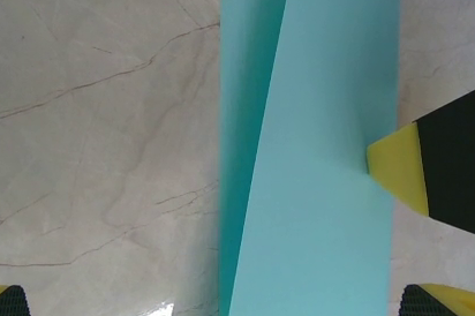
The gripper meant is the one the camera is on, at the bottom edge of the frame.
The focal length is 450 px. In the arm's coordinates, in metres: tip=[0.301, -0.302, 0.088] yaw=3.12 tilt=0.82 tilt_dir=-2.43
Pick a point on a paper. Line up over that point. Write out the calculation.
Paper: at (303, 313)
Where the gripper would land: (79, 255)
Offset right in the picture ≈ 0.103 m
Offset up in the picture ≈ -0.039 m
Picture right, in the arm's axes = (cos(yaw), sin(yaw)) = (cos(3.12), sin(3.12)) = (-1.000, 0.022)
Picture up, in the arm's axes = (-sin(yaw), cos(yaw)) = (-0.022, -1.000)
Move = offset right * picture right + offset up * picture up = 0.103 * (-1.000, 0.022) + (-0.039) * (-0.022, -1.000) = (-0.102, 0.041) m
New position = tip + move = (0.301, -0.302) + (-0.102, 0.041) = (0.199, -0.261) m
Distance to move = sqrt((-0.102)^2 + 0.041^2) = 0.110 m
Lined up before moving (within 0.02 m)? 0.110 >= 0.02, so no
